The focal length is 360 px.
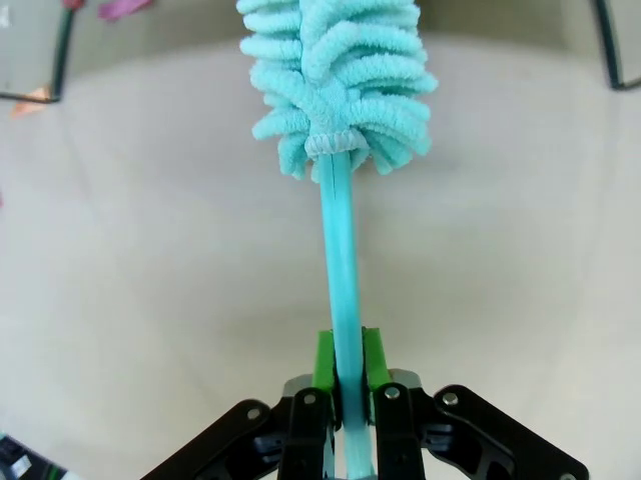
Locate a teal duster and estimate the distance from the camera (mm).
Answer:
(341, 71), 107 mm

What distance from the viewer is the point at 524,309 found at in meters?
0.198

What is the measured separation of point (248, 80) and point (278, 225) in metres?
0.088

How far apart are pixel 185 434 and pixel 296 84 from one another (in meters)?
0.265

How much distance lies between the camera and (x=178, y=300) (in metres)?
0.225

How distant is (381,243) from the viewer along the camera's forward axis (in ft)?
0.663

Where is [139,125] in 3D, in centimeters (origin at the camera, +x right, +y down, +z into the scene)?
(-12.0, -7.9, 20.6)

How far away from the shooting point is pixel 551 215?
0.612 feet

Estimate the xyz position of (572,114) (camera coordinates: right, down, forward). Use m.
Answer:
(0.150, -0.080, 0.173)

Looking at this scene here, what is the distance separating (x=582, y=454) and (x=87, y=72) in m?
0.493

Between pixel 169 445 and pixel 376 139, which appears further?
pixel 169 445

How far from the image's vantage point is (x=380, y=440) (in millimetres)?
83

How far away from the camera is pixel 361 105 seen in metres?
0.108

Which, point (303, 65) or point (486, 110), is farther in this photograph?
point (486, 110)

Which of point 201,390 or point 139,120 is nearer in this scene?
point 139,120

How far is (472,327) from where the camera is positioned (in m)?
0.204

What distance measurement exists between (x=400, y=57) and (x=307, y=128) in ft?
0.128

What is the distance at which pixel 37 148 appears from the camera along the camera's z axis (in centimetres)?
22.0
